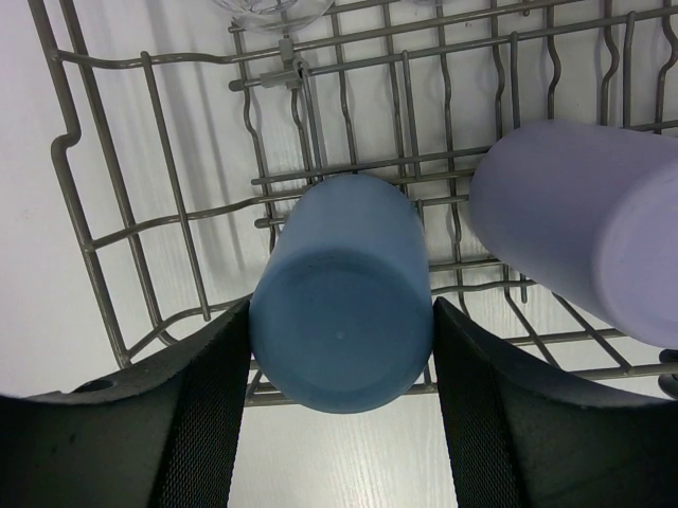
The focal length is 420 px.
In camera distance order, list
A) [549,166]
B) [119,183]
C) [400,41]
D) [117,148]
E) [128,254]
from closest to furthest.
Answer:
[549,166] → [119,183] → [400,41] → [117,148] → [128,254]

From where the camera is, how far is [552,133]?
190 mm

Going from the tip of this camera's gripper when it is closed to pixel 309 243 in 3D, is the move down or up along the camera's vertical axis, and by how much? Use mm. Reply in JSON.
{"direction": "up", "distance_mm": 22}

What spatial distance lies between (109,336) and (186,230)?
0.078 metres

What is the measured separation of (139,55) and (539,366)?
0.276 m

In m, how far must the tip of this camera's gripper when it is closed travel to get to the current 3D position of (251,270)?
0.146

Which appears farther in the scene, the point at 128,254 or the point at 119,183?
the point at 128,254

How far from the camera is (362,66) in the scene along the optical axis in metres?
0.236

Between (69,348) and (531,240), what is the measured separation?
334 mm

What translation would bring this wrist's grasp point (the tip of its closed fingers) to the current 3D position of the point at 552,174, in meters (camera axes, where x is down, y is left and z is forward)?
(-0.049, -0.080, 0.007)

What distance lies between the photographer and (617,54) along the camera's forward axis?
8.77 inches

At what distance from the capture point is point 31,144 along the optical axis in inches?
10.80

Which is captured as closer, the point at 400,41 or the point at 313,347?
the point at 313,347

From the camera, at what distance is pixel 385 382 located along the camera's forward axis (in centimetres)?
13.1

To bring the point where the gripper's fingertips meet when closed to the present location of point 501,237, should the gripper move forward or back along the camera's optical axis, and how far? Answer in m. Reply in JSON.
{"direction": "forward", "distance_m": 0.048}

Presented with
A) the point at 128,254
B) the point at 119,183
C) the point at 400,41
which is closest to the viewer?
the point at 119,183

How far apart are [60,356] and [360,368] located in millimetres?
298

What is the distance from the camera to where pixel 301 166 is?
10.16 inches

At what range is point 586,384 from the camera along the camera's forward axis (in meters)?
0.074

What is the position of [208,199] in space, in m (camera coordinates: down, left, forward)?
(-0.037, 0.090, 0.271)

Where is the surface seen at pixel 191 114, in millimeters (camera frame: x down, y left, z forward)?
(-88, 96, 258)

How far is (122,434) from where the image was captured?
0.207ft

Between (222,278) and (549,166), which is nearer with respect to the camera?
(549,166)

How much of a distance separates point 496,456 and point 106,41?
29.8cm

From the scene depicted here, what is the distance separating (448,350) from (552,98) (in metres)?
0.184

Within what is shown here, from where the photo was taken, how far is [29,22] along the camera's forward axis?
0.829 feet

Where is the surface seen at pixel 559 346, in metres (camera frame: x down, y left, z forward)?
(0.061, -0.143, 0.276)
